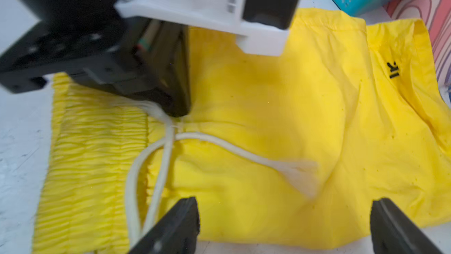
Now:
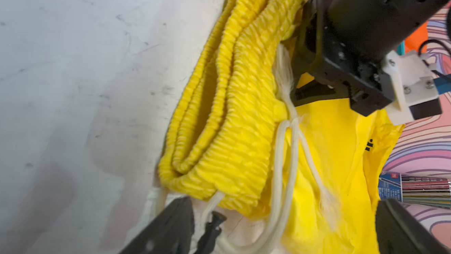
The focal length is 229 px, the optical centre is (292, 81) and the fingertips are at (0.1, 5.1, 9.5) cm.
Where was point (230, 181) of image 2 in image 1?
[87, 238]
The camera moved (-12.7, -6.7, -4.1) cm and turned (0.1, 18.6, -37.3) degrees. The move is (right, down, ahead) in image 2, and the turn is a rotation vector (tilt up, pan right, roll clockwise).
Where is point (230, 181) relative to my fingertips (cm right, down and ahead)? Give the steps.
Match in image 1: (87, 238)
Lens distortion: small
Corrected for the turn = (87, 238) rotated by (-0.1, -18.6, 37.3) degrees = (-220, 49)
Shift in x = -220 - 230 = -450 px
Pixels from centre = -220 - 292 = -512 px
Depth = (focal length · move right - pixels from centre · move ahead) / shift = (229 · (-12.7) - (-512) · (-4.1)) / (-450) = (-2908.3 - 2099.2) / (-450) = -5007.5 / (-450) = 11.1 cm
Right of the camera ≈ -3.0 cm
Down from the camera ≈ 4.5 cm
From the fingertips = (right, down, depth) - fingertips = (-3.0, 4.5, 11.1) - (0.1, 5.1, 9.5) = (-3.1, -0.6, 1.6) cm
Between the fingers? no
